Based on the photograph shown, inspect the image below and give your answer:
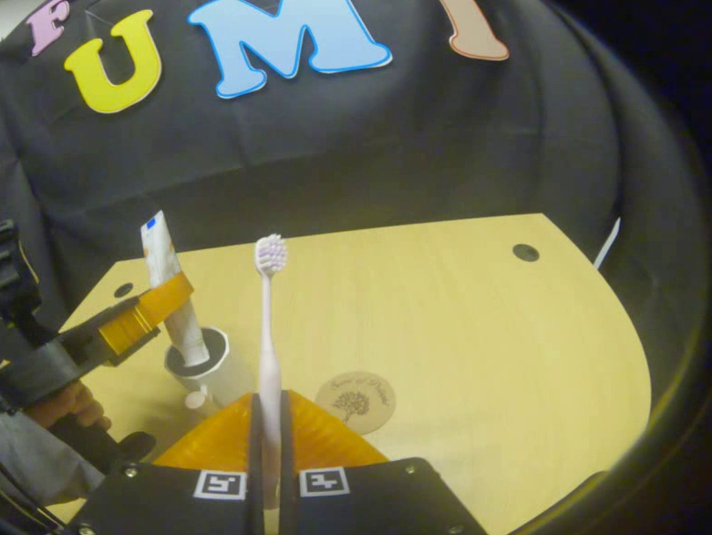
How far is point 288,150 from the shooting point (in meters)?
0.52

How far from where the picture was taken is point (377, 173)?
21.96 inches

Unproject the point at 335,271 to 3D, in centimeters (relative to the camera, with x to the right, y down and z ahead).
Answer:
(-3.7, 0.8, 52.2)

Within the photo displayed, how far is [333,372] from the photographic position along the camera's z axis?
33.6 centimetres

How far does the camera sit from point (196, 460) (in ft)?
0.22

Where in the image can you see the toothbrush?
(270, 337)

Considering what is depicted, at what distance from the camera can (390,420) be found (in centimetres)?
27.6

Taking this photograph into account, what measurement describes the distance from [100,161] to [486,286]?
0.91 m

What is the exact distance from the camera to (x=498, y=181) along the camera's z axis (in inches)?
22.03

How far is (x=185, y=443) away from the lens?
7.5 cm

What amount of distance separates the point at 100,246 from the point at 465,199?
101.1cm

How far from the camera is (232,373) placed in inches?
10.29

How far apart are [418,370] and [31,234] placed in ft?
3.64

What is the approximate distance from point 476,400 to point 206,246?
68.6 cm

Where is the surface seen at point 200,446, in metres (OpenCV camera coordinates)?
(-0.050, 0.074, 0.075)

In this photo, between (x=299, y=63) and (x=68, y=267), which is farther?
(x=68, y=267)

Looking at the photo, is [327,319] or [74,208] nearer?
[327,319]

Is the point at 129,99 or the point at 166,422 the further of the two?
the point at 129,99

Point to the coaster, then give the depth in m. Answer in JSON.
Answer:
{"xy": [354, 403], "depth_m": 0.298}

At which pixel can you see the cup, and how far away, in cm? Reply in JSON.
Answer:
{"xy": [206, 372], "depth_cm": 23.2}
